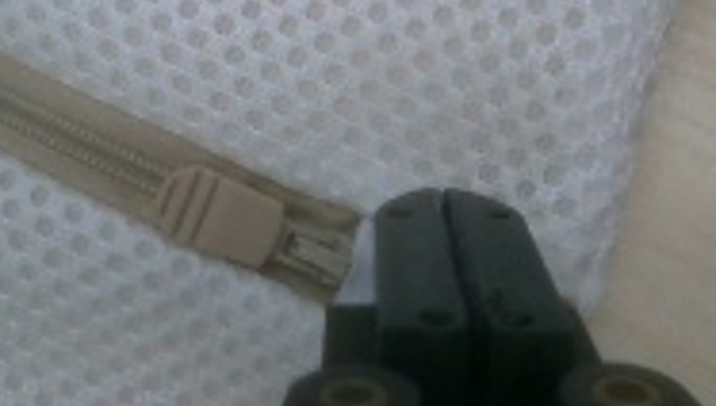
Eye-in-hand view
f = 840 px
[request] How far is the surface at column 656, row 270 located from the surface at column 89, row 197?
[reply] roughly 7.4 cm
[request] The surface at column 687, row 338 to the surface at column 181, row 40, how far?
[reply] roughly 8.0 cm
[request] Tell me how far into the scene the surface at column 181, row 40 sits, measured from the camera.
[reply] roughly 11.6 cm
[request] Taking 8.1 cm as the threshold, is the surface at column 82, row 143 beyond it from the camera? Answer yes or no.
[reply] yes
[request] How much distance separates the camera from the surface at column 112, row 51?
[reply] roughly 11.3 cm
